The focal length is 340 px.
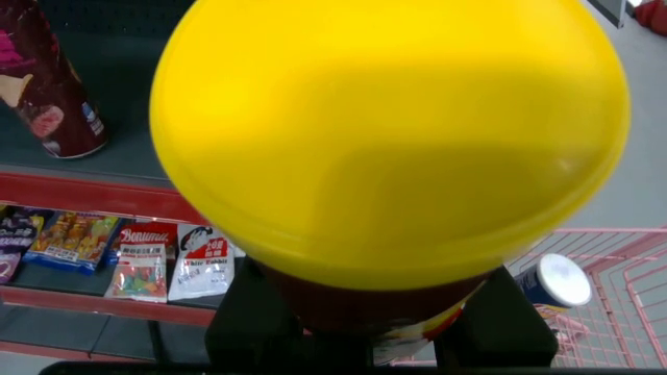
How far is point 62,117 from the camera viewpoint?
34.0 cm

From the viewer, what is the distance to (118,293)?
69.4 centimetres

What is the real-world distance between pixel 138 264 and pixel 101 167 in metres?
0.410

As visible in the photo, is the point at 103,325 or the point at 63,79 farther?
the point at 103,325

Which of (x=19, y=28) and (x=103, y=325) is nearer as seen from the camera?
(x=19, y=28)

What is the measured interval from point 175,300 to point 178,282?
0.115 ft

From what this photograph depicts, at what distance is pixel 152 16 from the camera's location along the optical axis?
51.8 centimetres

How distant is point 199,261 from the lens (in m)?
0.708

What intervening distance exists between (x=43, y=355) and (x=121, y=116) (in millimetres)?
976

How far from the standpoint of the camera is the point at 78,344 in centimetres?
100.3

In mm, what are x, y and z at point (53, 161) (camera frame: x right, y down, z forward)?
(-305, -34, 377)

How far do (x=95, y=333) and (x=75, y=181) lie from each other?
0.894m

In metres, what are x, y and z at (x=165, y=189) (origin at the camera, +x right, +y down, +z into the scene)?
(-0.171, -0.003, 0.355)

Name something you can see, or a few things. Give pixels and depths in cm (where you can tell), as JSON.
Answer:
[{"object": "pink wire cart", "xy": [615, 302]}, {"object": "white-lidded can", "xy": [551, 281], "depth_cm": 42.1}]

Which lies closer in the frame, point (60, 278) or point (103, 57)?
point (103, 57)

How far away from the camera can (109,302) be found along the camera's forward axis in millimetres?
693

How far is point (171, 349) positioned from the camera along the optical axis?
99.3 centimetres

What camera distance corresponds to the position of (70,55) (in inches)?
20.04
